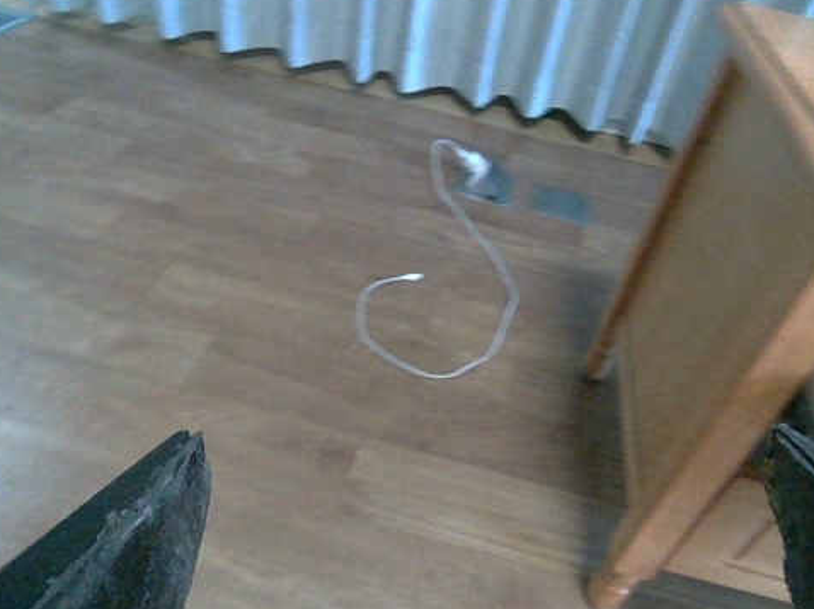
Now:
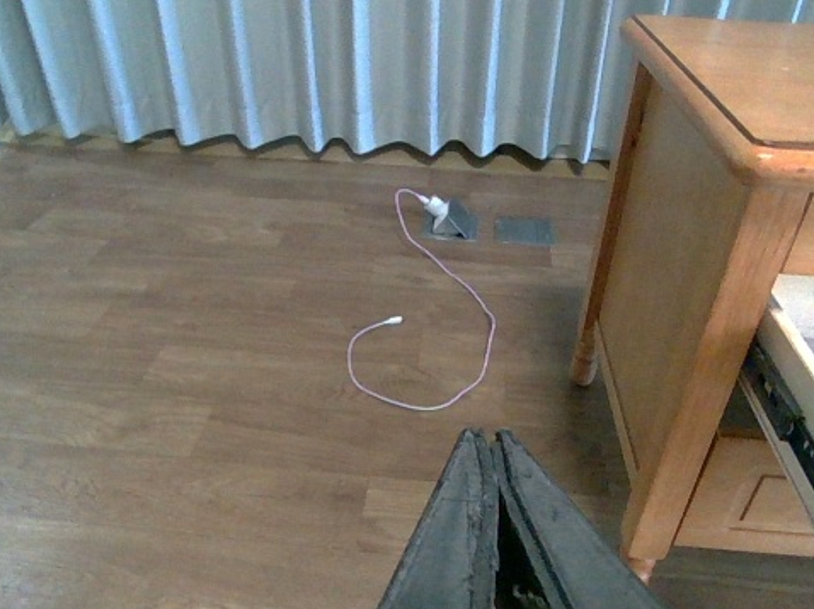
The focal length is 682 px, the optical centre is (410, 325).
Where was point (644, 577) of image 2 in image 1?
[624, 592]
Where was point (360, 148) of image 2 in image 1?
[405, 87]
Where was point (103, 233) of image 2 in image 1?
[127, 133]
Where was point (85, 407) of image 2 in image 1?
[84, 314]
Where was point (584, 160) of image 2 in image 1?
[635, 140]
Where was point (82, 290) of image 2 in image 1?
[98, 189]
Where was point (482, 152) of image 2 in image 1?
[531, 112]
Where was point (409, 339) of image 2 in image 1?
[424, 299]
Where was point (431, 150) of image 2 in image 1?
[478, 102]
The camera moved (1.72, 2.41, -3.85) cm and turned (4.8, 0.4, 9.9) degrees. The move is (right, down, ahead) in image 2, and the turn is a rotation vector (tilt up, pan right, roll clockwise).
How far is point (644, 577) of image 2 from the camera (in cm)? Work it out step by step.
In image 1: (624, 592)
Lens distortion: small
Without the rotation = (624, 592) rotated by (-4.8, -0.4, -9.9) degrees = (675, 617)
Shift in y = 617 − 577 = 40 px
Pixels from centre = 617 − 325 = 292 px
Depth = (focal length × move down − pixels from centre × move ahead) ÷ shift = (682 × 2.41 − 292 × (-3.85)) ÷ 40 = (1643.62 − (-1124.2)) ÷ 40 = 2767.82 ÷ 40 = 69.2 cm
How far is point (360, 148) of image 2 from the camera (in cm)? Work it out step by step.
In image 1: (405, 87)
Lens distortion: small
Without the rotation = (405, 87) rotated by (-4.8, -0.4, -9.9) degrees = (365, 154)
Shift in y = 154 − 148 = 6 px, too small to triangulate
Estimated depth ≈ 175.0 cm
